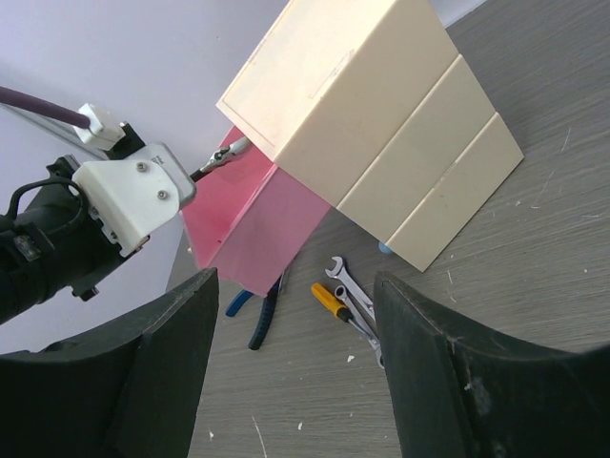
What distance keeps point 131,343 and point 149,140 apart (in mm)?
968

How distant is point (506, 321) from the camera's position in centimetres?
34.9

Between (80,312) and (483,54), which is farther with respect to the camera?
(80,312)

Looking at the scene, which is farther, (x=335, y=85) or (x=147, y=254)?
(x=147, y=254)

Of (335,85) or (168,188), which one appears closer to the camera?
(168,188)

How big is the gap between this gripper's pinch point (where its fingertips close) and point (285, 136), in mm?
176

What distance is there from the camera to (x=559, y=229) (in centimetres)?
35.1

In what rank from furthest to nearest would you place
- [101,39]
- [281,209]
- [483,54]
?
[101,39] → [483,54] → [281,209]

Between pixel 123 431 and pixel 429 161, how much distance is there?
1.119 ft

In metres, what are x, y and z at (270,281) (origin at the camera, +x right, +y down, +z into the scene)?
(-0.028, 0.045, 0.352)

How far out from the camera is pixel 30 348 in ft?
2.436

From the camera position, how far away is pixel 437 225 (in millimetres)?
402

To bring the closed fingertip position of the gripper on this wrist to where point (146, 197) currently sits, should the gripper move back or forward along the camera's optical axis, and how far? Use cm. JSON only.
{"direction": "forward", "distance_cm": 7.3}

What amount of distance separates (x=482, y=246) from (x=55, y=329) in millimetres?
832

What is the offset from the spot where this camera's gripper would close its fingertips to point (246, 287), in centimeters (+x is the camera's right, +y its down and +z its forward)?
(-4.7, 3.2, 19.5)

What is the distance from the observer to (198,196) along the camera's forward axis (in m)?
0.436

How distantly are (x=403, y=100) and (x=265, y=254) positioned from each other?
0.581 feet

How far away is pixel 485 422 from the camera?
0.201ft

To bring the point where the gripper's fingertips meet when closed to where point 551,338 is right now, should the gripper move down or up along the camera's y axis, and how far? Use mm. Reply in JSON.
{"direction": "down", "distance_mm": 72}

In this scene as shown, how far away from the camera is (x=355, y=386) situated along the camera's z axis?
433mm

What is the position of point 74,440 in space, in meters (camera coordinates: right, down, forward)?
(-0.037, 0.034, 0.061)

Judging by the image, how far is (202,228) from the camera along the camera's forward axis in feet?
1.319

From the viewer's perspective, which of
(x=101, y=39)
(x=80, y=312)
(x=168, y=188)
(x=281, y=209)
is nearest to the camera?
(x=168, y=188)

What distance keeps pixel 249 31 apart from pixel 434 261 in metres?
0.532

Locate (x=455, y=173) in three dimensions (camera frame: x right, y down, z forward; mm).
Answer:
(156, -61, 376)

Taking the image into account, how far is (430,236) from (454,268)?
0.045 meters

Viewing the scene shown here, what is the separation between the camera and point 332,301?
0.496 meters
